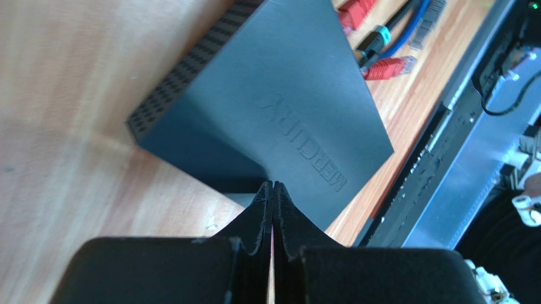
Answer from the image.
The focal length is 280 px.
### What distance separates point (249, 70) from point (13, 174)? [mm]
98 mm.

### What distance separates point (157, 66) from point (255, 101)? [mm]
45 mm.

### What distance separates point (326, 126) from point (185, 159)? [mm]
80 mm.

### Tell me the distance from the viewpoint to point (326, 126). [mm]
155 mm.

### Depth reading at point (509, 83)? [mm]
420 mm.

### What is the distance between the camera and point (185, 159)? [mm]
114 mm.

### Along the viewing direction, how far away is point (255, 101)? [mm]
121 mm.

